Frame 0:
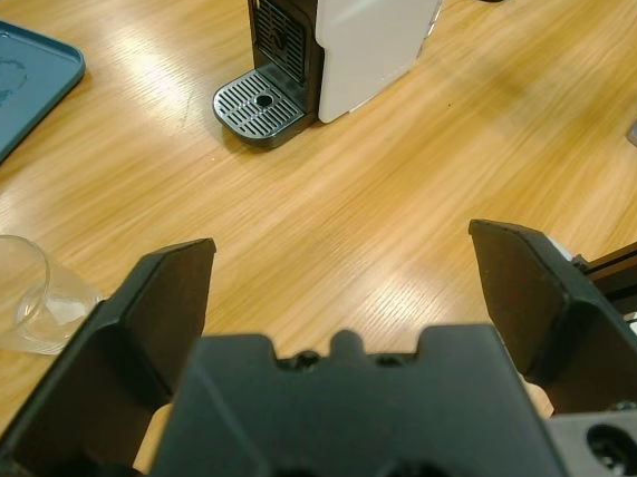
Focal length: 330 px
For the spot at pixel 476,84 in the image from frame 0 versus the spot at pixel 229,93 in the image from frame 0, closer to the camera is the spot at pixel 229,93 in the image from frame 0.
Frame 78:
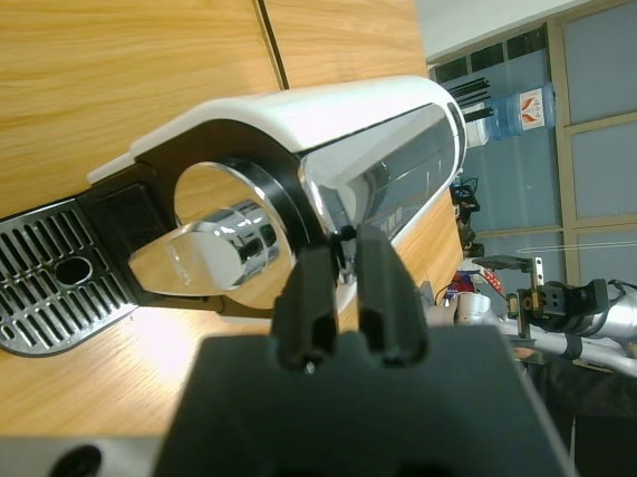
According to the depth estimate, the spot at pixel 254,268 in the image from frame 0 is 32.6 centimetres from the camera.
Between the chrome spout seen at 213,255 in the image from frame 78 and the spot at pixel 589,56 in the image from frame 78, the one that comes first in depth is the chrome spout seen at 213,255 in the image from frame 78.
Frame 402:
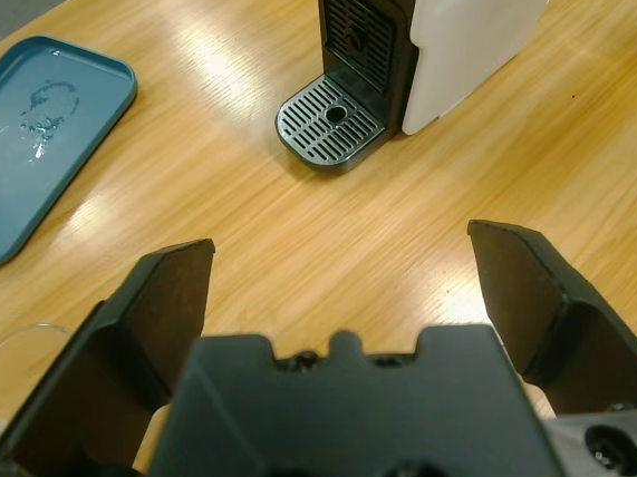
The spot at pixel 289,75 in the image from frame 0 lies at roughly 36.0 centimetres from the camera.
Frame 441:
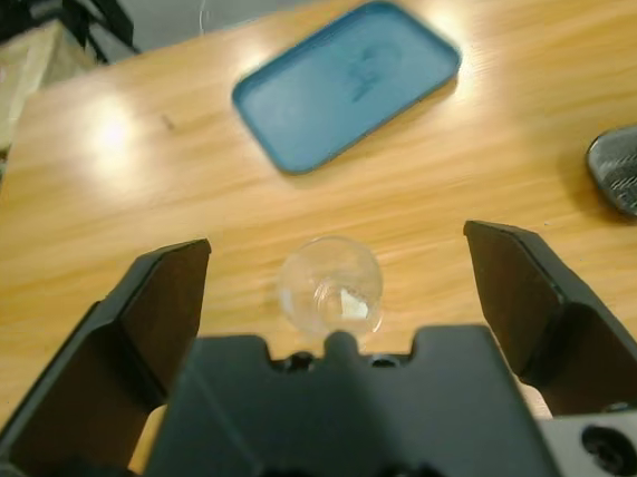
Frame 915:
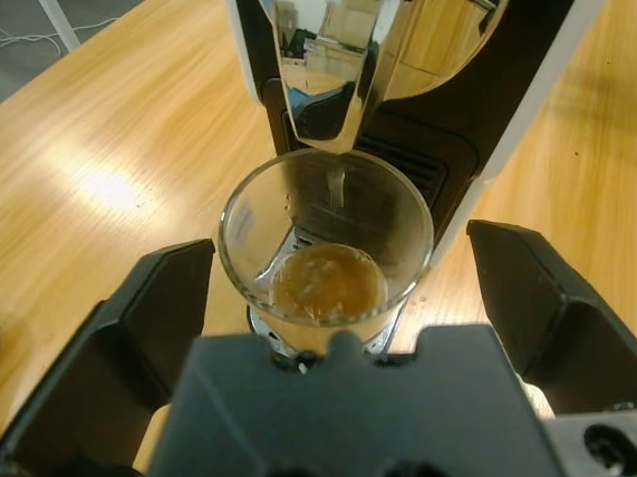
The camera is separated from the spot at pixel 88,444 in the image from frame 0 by 6.5 centimetres.
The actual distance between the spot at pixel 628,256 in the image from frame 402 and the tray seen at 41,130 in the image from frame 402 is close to 55.9 centimetres.
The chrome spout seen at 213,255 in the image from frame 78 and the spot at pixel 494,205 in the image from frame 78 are 281.4 centimetres apart.
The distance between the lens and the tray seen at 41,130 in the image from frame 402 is 34.6 centimetres.
